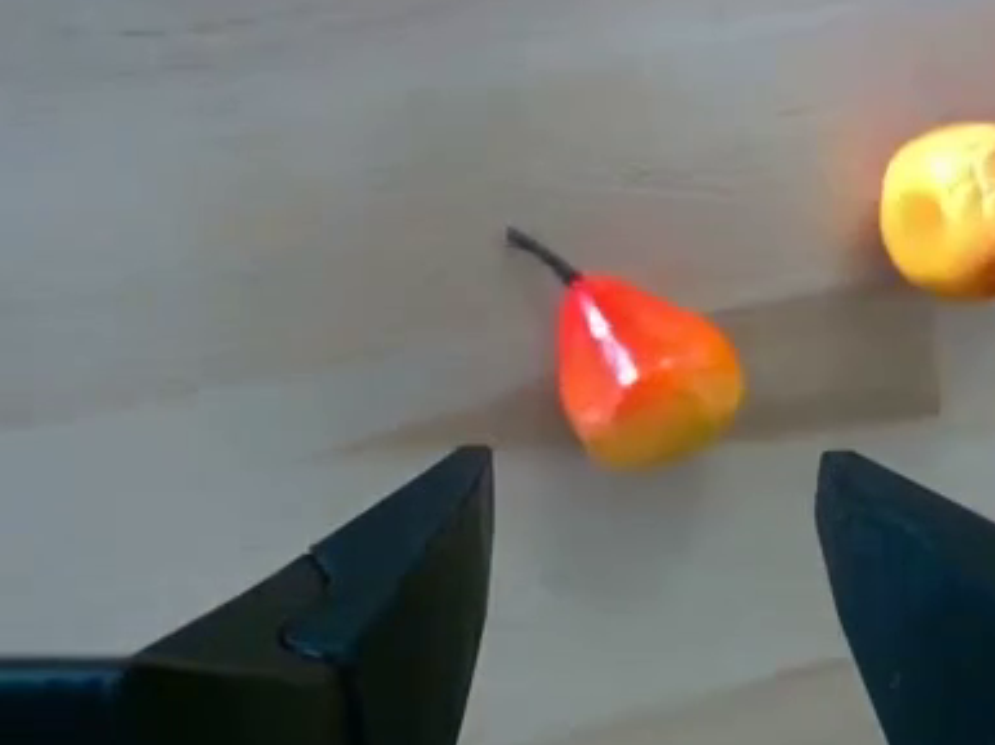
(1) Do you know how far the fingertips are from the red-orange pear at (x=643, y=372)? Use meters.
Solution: 0.030
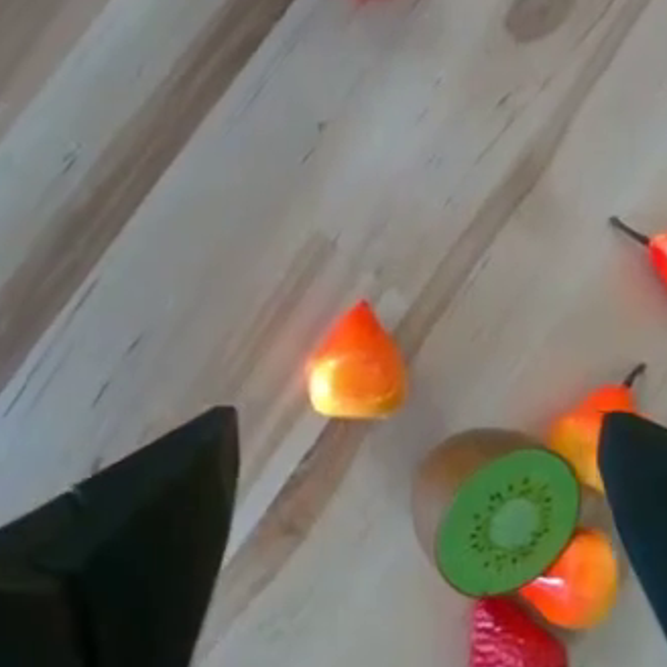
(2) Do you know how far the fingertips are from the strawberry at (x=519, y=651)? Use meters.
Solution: 0.126
